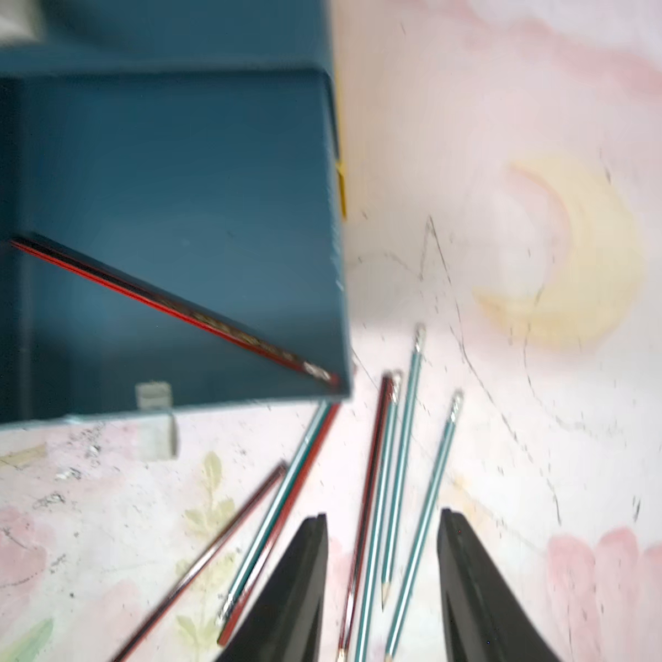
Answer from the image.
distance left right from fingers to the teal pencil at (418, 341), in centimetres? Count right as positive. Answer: +2.9
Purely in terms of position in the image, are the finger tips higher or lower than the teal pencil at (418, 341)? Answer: lower
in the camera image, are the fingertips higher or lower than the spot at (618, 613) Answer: higher
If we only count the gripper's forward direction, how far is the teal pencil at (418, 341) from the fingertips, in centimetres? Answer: 18.6
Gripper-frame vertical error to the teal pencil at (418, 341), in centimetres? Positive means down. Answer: +5.0
